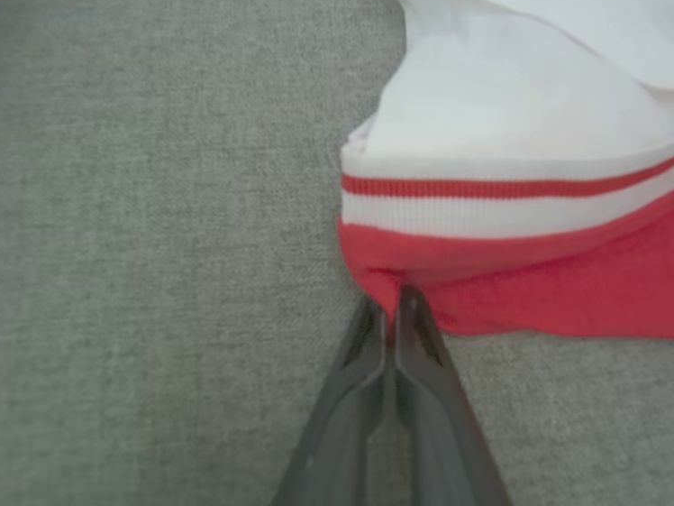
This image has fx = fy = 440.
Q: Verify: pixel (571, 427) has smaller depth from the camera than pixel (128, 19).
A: Yes
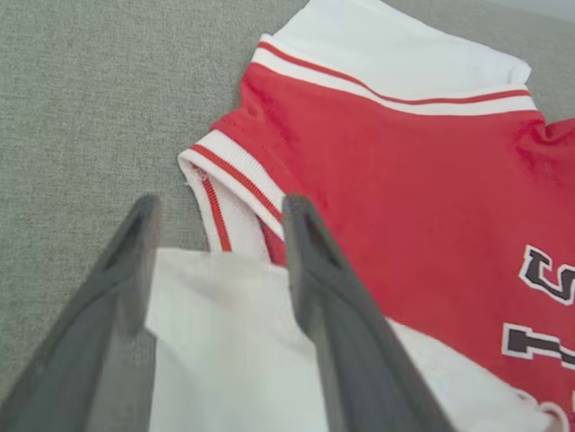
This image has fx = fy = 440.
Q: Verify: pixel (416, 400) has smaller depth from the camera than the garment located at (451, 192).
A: Yes
